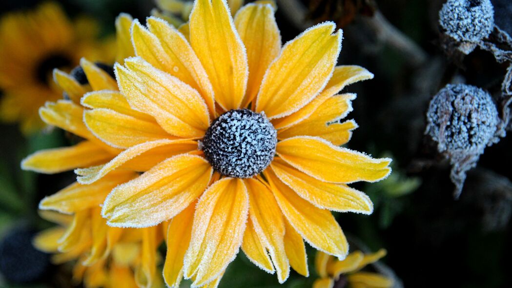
> Please tell me the depth of the yellow flower at <349, 270> as seen from the camera.
Close to 21.2 cm.
> Is it the spot at <378, 128> or the yellow petal at <138, 158> that's closer to the camera?
Should be the yellow petal at <138, 158>.
> Depth of the spot at <237, 91> from the viewer?
It's roughly 19.6 cm from the lens.
> Compute the norm of the vector from the yellow flower at <349, 270> to the dried seed pod at <461, 127>.
Roughly 4.7 cm in a straight line.
> what is distance of the frost-covered petal at <331, 161> to the camera
Close to 18.8 cm.
> I need to know: is the dried seed pod at <461, 127> over 9 cm from the camera?
yes
> Let me know the depth of the spot at <333, 232>.
19.1 cm or so.
> What's the z-distance of the spot at <227, 67> from the camera?
The spot at <227, 67> sits about 19.5 cm away.
